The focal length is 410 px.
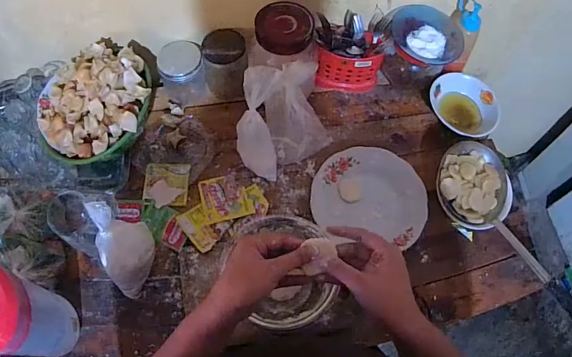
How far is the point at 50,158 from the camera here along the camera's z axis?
0.728 meters

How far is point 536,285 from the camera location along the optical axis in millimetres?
699

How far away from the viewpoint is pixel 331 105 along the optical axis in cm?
84.6

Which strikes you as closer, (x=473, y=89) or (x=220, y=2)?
(x=220, y=2)

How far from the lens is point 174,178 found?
74.0 cm

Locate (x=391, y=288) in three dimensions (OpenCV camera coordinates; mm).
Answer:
(110, 120, 416)

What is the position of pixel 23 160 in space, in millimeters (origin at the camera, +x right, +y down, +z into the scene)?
(-527, -13, 705)

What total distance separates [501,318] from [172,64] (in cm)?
156.3

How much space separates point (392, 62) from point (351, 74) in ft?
0.303

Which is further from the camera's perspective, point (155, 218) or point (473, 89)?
point (473, 89)

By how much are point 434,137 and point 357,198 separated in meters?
0.230

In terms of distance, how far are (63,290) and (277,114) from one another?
526 mm

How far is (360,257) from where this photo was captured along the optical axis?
0.461 m

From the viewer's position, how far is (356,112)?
0.838m

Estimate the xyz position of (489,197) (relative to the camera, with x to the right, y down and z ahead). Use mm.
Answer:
(380, 49, 702)

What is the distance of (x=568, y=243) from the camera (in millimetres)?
1521

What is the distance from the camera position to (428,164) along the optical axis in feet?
2.639

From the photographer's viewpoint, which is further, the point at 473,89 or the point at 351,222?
the point at 473,89

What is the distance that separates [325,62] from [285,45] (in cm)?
17.1

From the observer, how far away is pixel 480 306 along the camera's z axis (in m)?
0.671

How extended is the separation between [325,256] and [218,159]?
0.406 m
